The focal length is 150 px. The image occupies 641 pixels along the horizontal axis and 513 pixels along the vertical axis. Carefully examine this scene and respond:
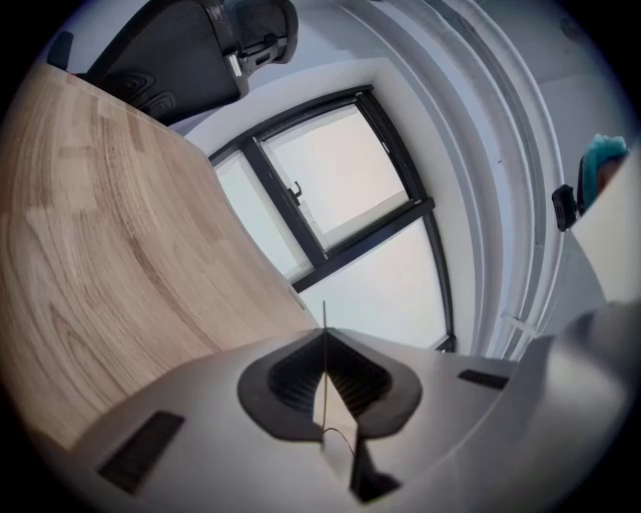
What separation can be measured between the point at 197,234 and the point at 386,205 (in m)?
1.012

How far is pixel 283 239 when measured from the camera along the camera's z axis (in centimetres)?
88.4

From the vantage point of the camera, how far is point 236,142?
0.651 meters

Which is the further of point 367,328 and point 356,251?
point 367,328

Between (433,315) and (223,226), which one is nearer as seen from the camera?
(223,226)

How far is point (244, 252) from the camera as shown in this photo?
38.9 cm

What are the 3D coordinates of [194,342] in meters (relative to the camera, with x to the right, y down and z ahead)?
(-0.148, 0.102, 0.134)

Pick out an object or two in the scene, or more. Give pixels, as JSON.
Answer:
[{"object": "spoon", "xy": [324, 319]}]

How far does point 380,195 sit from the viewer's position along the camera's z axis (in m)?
0.916

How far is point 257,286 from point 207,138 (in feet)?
2.488

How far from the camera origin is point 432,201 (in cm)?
87.9

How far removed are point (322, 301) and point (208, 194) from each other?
901 mm

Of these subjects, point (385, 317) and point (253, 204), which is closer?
point (253, 204)

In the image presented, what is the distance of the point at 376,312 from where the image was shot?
112.2 centimetres

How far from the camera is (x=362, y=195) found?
2.962ft

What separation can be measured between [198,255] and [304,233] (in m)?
0.663

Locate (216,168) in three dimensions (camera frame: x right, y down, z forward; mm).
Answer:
(-616, -521, 727)

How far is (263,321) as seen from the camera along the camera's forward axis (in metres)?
0.296
